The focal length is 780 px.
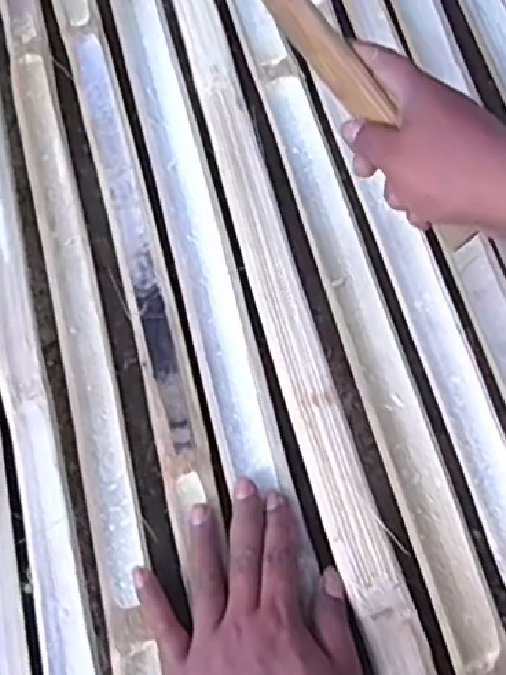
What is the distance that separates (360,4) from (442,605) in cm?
48.3

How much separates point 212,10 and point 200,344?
300 millimetres

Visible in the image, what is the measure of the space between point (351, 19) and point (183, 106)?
168 millimetres

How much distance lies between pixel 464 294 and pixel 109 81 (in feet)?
1.099

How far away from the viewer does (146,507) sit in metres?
0.535

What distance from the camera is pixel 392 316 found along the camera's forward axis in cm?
55.6

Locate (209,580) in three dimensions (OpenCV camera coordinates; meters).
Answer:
(-0.026, 0.149, 0.490)

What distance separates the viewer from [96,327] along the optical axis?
0.573m

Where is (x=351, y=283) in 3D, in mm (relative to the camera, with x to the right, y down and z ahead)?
(72, -40, 567)

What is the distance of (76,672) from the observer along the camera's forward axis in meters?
0.480

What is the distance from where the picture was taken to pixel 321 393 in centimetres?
53.4

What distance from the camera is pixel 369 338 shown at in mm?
553

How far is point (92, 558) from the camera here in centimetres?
51.1

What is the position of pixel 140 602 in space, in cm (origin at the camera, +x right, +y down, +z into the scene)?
(-6.8, 16.3, 49.2)

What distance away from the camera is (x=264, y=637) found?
1.488ft

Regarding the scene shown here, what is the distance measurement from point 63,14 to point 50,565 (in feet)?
1.492

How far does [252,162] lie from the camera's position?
0.605 meters
